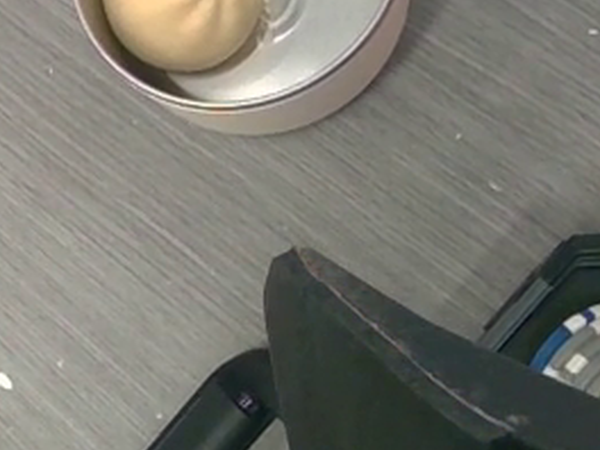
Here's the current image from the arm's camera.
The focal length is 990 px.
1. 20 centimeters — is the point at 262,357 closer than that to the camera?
No
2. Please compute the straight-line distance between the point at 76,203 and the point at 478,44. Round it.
17 centimeters
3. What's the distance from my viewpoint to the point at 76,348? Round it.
39 centimeters
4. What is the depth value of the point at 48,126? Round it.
40 centimeters
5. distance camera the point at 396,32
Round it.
37 centimeters
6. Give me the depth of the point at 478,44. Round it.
38 centimeters
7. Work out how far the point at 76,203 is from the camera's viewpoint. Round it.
40 centimeters
